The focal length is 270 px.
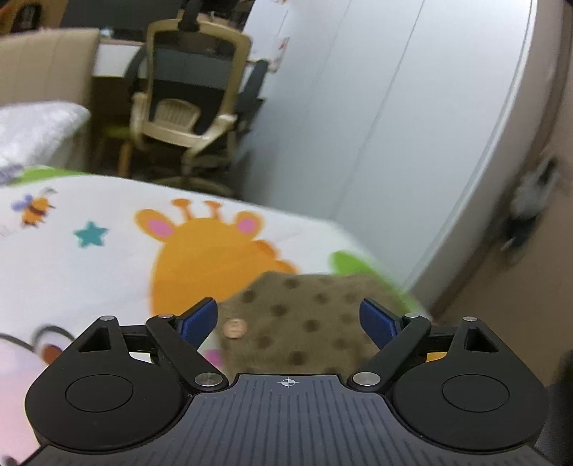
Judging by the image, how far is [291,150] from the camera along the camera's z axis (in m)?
1.139

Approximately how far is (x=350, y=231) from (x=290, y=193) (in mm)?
379

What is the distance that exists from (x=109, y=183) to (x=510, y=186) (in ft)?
3.722

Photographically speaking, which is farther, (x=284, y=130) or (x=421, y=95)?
(x=284, y=130)

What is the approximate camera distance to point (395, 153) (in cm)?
72.2

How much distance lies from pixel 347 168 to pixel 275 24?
0.983 metres

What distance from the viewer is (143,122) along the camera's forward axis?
914mm

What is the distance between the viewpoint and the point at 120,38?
875 mm

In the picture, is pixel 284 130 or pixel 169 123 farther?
pixel 284 130

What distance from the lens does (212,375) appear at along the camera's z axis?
0.061 metres

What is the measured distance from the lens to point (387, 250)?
0.768 m

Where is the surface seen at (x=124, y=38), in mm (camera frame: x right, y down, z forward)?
(-834, -1015, 889)

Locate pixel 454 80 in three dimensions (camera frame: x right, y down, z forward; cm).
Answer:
(45.1, -41.7, 52.1)

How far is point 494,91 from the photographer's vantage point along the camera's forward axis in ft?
1.434

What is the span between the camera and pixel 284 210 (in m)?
1.201

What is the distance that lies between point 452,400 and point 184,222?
0.337 metres

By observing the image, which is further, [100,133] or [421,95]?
[100,133]

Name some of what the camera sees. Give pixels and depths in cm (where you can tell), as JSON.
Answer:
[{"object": "white wardrobe", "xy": [358, 108], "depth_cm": 81.6}, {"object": "copper-coloured button", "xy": [235, 328]}, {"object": "white pillow", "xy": [32, 129]}, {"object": "beige office chair", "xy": [186, 93], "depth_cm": 95.3}]
